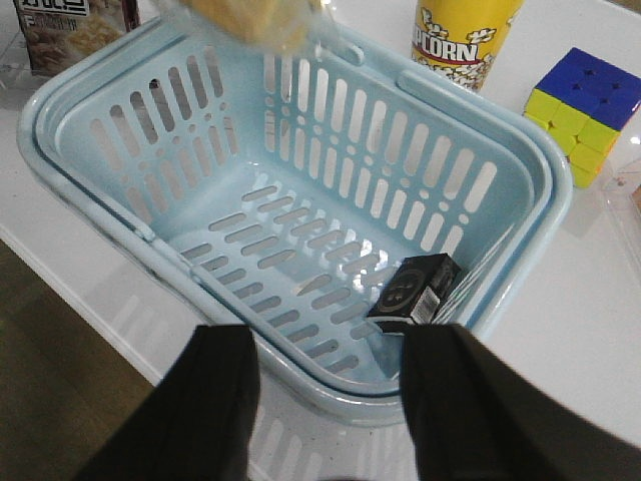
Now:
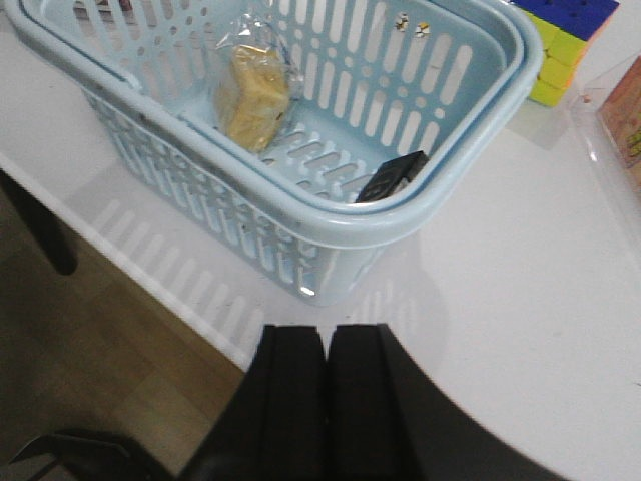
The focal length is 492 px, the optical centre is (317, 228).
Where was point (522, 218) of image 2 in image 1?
[553, 316]
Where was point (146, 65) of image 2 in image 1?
[165, 164]
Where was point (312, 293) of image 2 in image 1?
hidden
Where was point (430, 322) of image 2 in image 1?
hidden
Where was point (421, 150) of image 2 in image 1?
[445, 252]
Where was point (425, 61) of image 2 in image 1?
[447, 170]
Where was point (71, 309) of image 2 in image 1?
[96, 352]
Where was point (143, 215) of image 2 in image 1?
[160, 314]
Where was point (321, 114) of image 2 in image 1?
[341, 202]
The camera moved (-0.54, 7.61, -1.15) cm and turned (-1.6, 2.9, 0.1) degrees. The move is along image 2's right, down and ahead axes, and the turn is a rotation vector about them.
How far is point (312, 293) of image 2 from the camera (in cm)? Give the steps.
In image 1: hidden, so can't triangulate
Depth ≈ 38.1 cm
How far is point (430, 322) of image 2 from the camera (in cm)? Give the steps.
In image 1: hidden, so can't triangulate
Depth ≈ 41.4 cm
